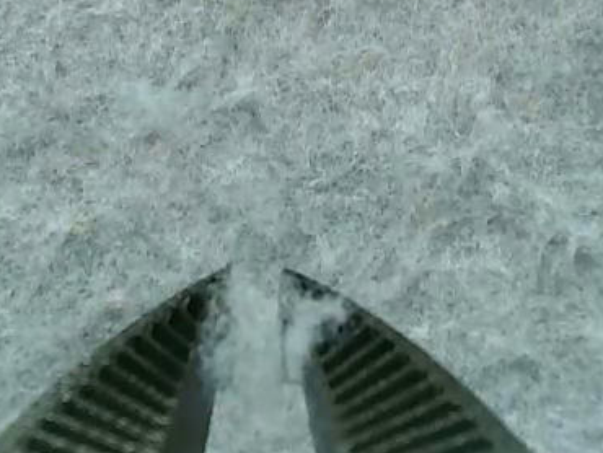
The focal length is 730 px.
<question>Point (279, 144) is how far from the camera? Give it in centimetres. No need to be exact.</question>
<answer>17 cm.</answer>
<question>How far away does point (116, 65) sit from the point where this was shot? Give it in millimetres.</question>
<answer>175 mm.</answer>
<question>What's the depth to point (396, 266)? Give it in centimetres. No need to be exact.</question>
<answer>17 cm.</answer>
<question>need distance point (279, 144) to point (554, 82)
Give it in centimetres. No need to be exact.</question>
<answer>7 cm.</answer>
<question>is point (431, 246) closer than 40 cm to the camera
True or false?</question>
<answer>True.</answer>
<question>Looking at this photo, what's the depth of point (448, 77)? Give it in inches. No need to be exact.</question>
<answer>7 in.</answer>
